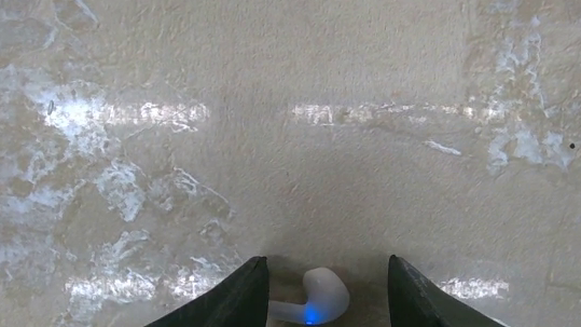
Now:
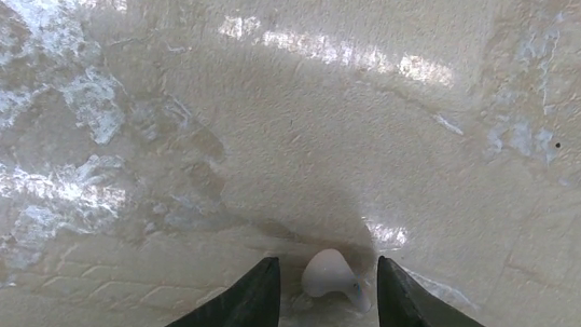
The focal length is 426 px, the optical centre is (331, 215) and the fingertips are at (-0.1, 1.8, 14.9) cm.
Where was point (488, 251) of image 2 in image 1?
[522, 272]
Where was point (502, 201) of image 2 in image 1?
[524, 215]
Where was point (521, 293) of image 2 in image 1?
[575, 314]
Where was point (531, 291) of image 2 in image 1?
out of view
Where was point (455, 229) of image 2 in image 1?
[477, 252]
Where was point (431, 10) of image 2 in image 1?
[399, 46]
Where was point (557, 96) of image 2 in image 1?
[556, 97]
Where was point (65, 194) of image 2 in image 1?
[105, 270]
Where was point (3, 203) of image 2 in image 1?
[60, 284]
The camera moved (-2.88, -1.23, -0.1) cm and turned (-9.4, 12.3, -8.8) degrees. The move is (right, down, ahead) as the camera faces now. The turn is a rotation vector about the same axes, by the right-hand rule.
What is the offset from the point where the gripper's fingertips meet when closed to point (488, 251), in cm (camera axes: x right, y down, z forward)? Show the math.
In image 1: (522, 272)
Lens distortion: small
Corrected for the turn = (522, 272) rotated by (9.4, -12.3, 8.8) degrees = (414, 220)
Disparity in x = 414 - 488 = -74 px
Pixels from centre = 414 - 331 = 83 px
Depth = (focal length * move right - pixels from centre * move ahead) / disparity = (426 * (-2.88) - 83 * (-0.1)) / (-74) = (-1226.88 - (-8.3)) / (-74) = -1218.58 / (-74) = 16.5 cm
Right of the camera = (x - centre x) * depth / focal length = (488 - 331) * 16.5 / 426 = 6.1 cm
Down from the camera = (y - centre y) * depth / focal length = (251 - 215) * 16.5 / 426 = 1.4 cm
Offset = (right, down, depth) - fingertips = (6.1, 1.4, 16.5) - (-0.1, 1.8, 14.9) = (6.2, -0.4, 1.6) cm
Would the fingertips close on that exact spot? no
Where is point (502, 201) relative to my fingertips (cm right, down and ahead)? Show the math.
In image 1: (524, 215)
Lens distortion: small
Corrected for the turn = (524, 215) rotated by (9.4, -12.3, 8.8) degrees = (426, 168)
Disparity in x = 426 - 502 = -76 px
Pixels from centre = 426 - 331 = 95 px
Depth = (focal length * move right - pixels from centre * move ahead) / disparity = (426 * (-2.88) - 95 * (-0.1)) / (-76) = (-1226.88 - (-9.5)) / (-76) = -1217.38 / (-76) = 16.0 cm
Right of the camera = (x - centre x) * depth / focal length = (502 - 331) * 16.0 / 426 = 6.4 cm
Down from the camera = (y - centre y) * depth / focal length = (201 - 215) * 16.0 / 426 = -0.5 cm
Offset = (right, down, depth) - fingertips = (6.4, -0.5, 16.0) - (-0.1, 1.8, 14.9) = (6.5, -2.3, 1.1) cm
Would the fingertips close on that exact spot? no
